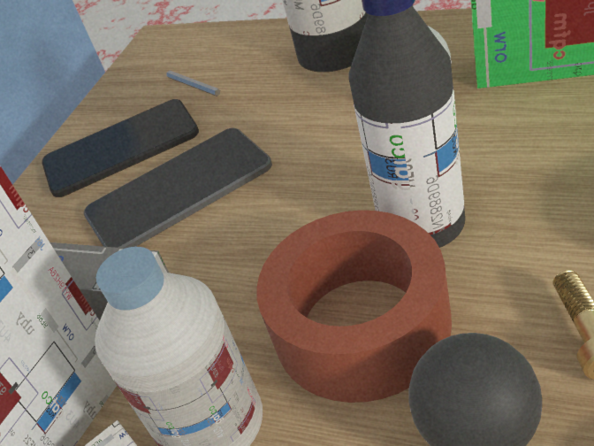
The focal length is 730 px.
which one closer to camera, the phone near (118, 147) or the spot at pixel (481, 259)?
the spot at pixel (481, 259)
Tell me how far into the scene the spot at pixel (171, 100) sits, measured from the camera.
711 mm
distance from the phone near (118, 147) to the spot at pixel (365, 42)?
325 mm
Between the spot at pixel (171, 100) and the spot at pixel (116, 176), how far is it?
104 mm
